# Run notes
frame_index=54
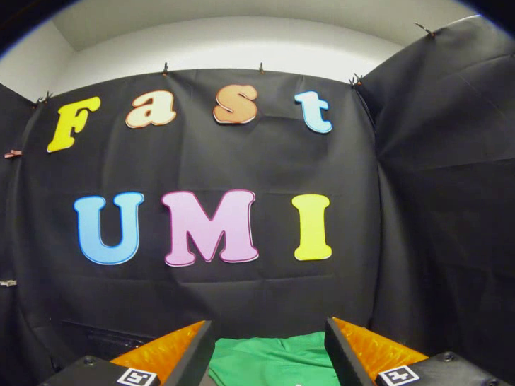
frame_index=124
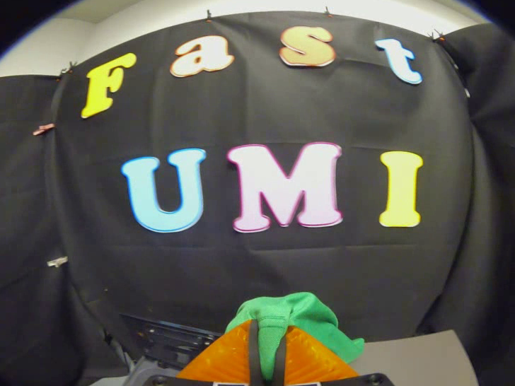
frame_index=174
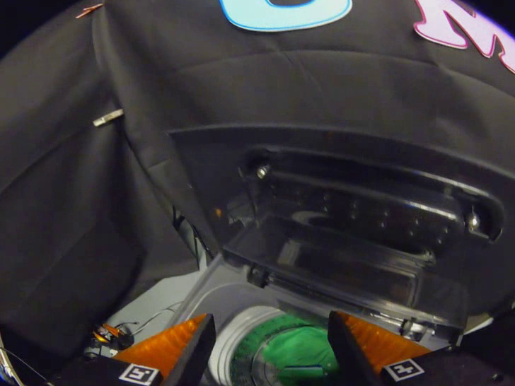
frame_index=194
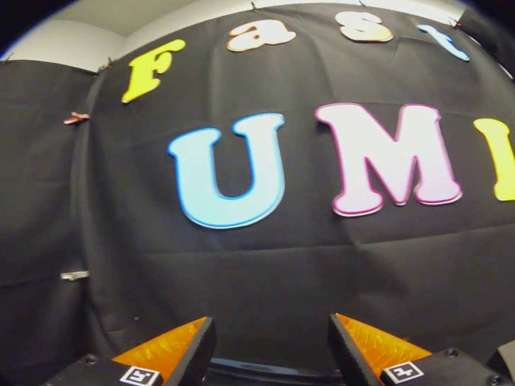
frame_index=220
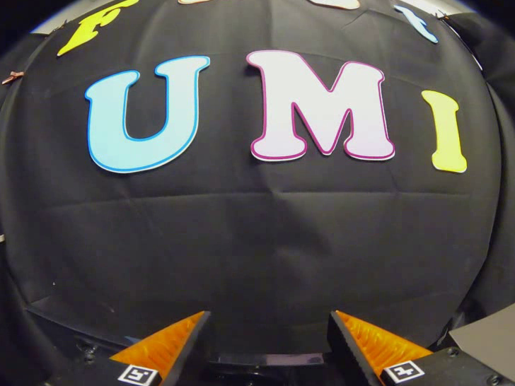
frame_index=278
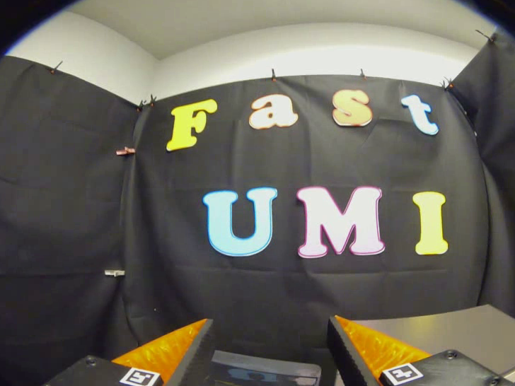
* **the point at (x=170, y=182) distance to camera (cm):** 109.2
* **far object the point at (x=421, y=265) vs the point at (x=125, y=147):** point at (x=125, y=147)
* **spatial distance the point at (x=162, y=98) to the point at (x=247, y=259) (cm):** 131.0
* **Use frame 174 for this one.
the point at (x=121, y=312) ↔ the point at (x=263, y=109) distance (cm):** 112.0
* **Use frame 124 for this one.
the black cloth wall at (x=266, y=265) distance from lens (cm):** 75.2
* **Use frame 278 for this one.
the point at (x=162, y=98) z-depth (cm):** 136.8
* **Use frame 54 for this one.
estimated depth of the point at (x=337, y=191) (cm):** 94.9
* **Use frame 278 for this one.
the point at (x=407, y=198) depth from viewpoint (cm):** 82.2
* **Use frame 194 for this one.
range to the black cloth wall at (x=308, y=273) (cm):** 49.8
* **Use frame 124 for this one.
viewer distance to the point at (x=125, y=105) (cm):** 72.8
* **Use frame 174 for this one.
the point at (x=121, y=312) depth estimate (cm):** 81.5
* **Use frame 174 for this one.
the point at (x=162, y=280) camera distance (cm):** 94.6
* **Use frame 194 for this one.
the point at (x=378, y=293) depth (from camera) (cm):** 44.1
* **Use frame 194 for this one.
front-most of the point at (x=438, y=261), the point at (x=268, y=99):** point at (x=438, y=261)
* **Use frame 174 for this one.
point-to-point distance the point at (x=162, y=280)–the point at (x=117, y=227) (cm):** 36.8
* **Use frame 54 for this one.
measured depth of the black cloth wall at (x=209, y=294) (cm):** 76.6
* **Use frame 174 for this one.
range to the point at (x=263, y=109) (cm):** 52.9
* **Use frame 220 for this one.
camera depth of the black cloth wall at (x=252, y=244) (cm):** 49.0
